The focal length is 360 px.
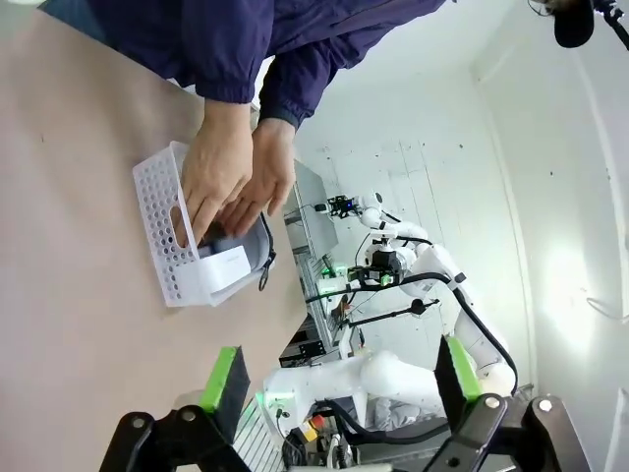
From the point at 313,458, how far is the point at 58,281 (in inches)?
42.18

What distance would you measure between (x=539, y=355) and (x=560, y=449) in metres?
4.02

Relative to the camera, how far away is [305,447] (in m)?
1.03

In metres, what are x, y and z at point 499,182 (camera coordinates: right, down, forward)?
(1.822, -0.580, 3.160)

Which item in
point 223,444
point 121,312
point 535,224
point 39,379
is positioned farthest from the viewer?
point 535,224

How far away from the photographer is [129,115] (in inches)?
17.09

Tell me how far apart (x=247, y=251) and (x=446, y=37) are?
9.620 ft

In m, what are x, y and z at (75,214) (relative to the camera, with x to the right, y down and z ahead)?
(-0.250, -0.028, 0.313)

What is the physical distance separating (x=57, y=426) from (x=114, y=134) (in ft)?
1.15

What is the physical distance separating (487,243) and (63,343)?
3553 mm

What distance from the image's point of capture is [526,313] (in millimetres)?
3178

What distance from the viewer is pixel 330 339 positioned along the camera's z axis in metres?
1.98

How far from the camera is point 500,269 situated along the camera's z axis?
3.22 metres

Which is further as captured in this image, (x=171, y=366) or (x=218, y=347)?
(x=218, y=347)

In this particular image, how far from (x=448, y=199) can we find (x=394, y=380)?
282.5 centimetres

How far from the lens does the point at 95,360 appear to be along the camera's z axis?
29.6cm

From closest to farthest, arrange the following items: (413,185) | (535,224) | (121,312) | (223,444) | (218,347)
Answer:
(223,444), (121,312), (218,347), (535,224), (413,185)

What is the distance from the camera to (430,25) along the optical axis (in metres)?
2.40

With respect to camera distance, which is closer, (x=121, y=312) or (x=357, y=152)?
(x=121, y=312)

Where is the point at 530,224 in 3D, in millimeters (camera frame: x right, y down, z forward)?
(2007, -155, 2905)

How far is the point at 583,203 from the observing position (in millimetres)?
2053

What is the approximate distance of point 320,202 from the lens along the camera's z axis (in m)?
2.42

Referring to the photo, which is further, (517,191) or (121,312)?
(517,191)
